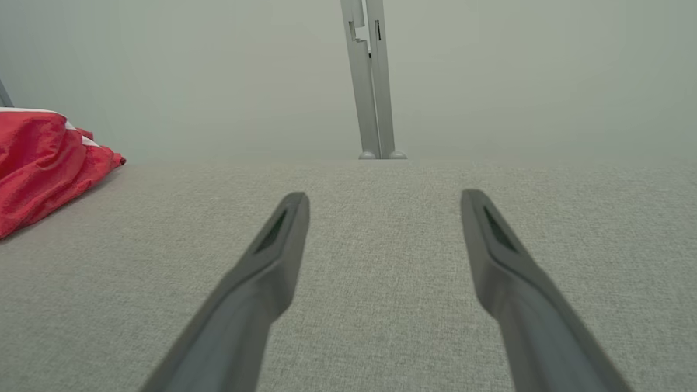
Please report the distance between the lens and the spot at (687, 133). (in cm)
~61.5 centimetres
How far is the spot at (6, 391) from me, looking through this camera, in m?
~0.264 metres
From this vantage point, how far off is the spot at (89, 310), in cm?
~31.2 centimetres
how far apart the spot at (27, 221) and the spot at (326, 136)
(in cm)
~51.9 centimetres
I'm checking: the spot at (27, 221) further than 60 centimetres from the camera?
no
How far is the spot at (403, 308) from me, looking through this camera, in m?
~0.262 metres
